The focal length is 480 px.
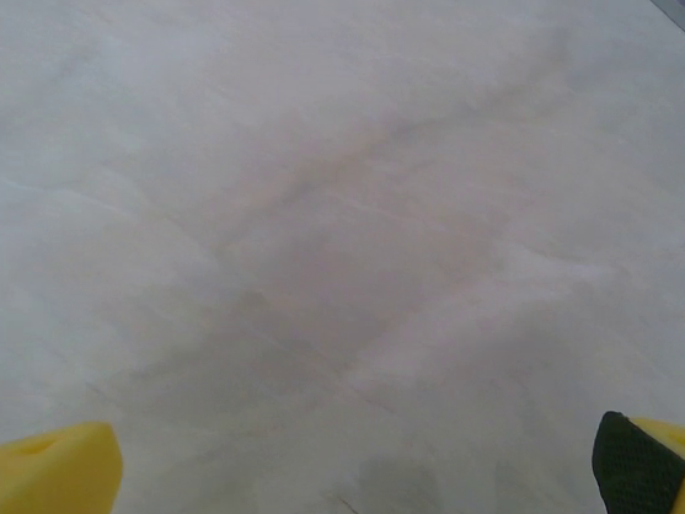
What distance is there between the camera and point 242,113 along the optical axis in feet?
0.648

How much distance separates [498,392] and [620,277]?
5.7 cm

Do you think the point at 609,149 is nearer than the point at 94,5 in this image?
Yes

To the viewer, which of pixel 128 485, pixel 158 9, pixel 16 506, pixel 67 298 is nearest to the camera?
pixel 16 506

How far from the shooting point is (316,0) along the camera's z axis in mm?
228

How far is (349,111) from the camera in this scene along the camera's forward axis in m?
0.194

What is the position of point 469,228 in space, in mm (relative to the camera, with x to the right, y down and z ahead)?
(44, -10, 165)

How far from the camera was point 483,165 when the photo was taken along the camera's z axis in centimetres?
17.7

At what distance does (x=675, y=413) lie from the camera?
133 mm

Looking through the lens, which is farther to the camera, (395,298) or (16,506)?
(395,298)

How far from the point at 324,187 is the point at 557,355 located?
9.6 centimetres

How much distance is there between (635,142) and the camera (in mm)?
178

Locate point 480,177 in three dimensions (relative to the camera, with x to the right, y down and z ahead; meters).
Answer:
(0.050, -0.029, 0.175)

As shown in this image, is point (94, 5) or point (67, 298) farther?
point (94, 5)

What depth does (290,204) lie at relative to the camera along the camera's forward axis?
17.5cm

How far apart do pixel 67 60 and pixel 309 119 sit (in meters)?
0.119

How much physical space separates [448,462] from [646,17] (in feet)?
0.679

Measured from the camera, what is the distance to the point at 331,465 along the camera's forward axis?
13.3 cm

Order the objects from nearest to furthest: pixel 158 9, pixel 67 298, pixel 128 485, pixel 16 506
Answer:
1. pixel 16 506
2. pixel 128 485
3. pixel 67 298
4. pixel 158 9

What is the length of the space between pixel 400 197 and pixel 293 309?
0.182 ft

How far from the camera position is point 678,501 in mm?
70

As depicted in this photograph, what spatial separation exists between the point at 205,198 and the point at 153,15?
0.375 ft

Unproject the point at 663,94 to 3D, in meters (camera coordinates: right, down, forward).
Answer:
(0.127, -0.065, 0.188)
